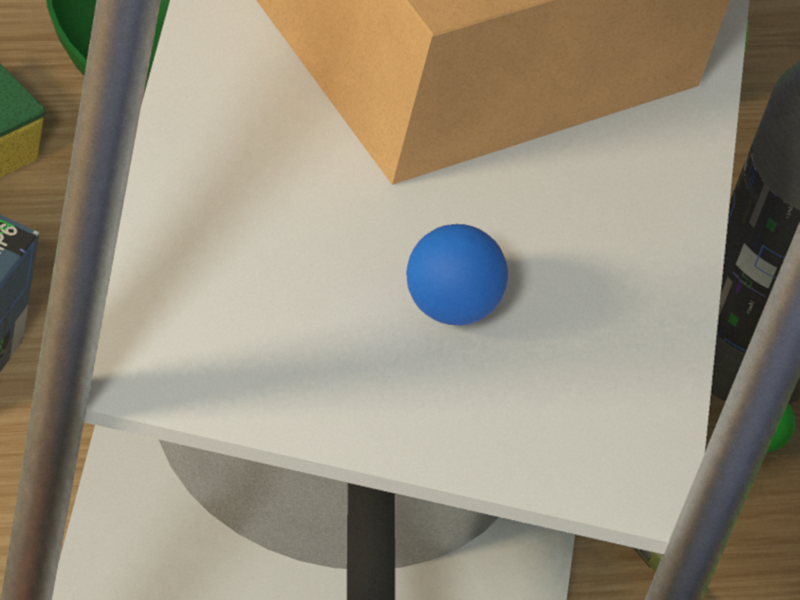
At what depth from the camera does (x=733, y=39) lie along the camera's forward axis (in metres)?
1.435

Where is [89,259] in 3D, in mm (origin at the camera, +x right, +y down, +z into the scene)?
(-109, -14, 1159)

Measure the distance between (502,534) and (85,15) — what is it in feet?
1.281

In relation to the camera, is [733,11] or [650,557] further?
[650,557]

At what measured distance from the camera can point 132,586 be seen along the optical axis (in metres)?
1.580

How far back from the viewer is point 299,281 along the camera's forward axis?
1298mm

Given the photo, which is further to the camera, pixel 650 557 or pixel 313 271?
pixel 650 557

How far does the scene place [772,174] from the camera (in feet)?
5.333

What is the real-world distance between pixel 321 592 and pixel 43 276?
0.238m

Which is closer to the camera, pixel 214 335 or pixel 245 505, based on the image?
pixel 214 335

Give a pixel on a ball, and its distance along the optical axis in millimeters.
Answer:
(457, 274), 1268 millimeters

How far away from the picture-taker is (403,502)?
1.571 metres

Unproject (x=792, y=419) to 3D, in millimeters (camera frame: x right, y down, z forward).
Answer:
(203, 62, 1704)

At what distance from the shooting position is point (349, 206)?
1.329 m

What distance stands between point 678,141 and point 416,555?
1.034ft

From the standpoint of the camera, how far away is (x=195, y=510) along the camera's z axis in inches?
63.63

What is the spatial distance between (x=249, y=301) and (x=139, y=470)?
0.357 meters

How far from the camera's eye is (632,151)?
1.379m
